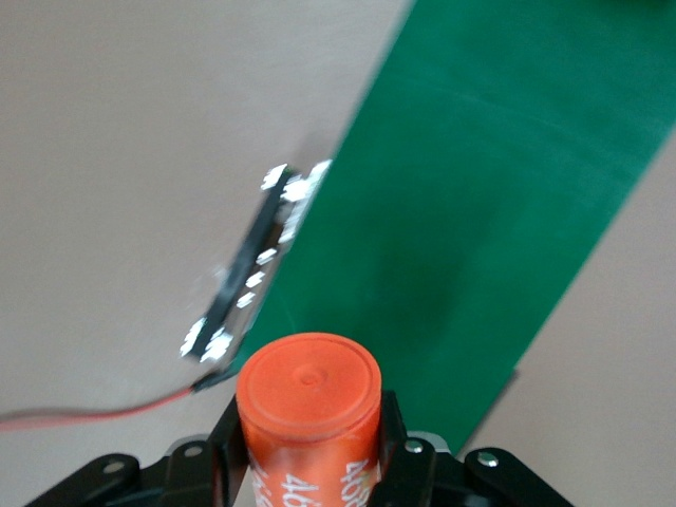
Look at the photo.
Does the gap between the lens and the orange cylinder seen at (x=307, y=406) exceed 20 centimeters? no
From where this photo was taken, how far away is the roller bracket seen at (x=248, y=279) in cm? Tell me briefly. It's roughly 23.5 centimeters from the lens.
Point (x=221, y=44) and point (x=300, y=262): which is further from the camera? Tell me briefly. Point (x=221, y=44), it's more distant.
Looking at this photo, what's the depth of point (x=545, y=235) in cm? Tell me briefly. Maybe 21.5 centimeters.
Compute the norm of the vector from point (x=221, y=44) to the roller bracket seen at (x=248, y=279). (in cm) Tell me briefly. My estimate is 15.1 centimeters.
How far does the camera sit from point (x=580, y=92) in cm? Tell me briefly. Maybe 19.8 centimeters.
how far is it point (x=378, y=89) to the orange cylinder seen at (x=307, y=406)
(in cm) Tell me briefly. Around 15.2 centimeters.
